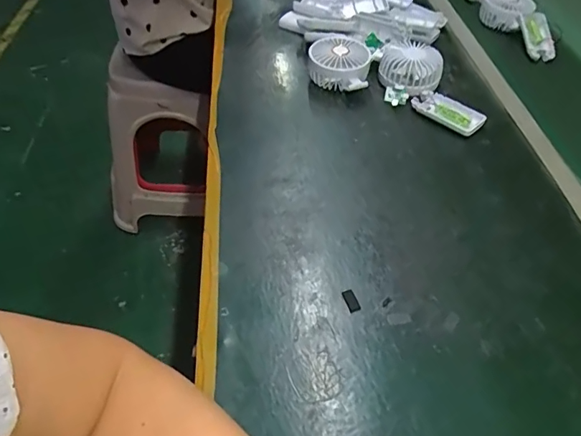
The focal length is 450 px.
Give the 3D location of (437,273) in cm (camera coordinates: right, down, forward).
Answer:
(14.4, 5.5, 44.0)

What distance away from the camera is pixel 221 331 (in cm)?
39.2

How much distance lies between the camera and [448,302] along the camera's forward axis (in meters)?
0.419

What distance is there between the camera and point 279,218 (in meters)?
0.488

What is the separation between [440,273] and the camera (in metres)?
0.440

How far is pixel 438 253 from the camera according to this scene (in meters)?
0.455

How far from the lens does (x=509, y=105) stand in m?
0.629

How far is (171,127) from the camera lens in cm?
152.2

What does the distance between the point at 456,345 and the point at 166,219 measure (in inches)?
39.44

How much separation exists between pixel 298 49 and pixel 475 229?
0.441m

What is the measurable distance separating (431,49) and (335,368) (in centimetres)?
48.4

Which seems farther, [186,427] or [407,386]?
[407,386]

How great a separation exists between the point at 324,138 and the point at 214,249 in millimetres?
221

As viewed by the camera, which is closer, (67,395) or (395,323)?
(67,395)

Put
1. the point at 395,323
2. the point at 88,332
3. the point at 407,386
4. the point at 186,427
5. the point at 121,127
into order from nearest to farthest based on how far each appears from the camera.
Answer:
the point at 186,427
the point at 88,332
the point at 407,386
the point at 395,323
the point at 121,127

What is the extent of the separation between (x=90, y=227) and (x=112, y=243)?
87 millimetres

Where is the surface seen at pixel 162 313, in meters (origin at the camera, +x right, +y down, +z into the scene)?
(-0.337, 0.250, 1.175)

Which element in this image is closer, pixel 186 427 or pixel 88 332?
pixel 186 427

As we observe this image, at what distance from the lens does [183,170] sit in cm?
150.7

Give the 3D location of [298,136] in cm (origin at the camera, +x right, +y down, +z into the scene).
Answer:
(1.1, -10.8, 59.1)

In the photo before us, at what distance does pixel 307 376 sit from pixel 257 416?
5.1cm

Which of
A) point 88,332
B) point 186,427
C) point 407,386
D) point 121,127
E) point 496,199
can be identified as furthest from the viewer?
point 121,127

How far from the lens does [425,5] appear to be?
32.04 inches
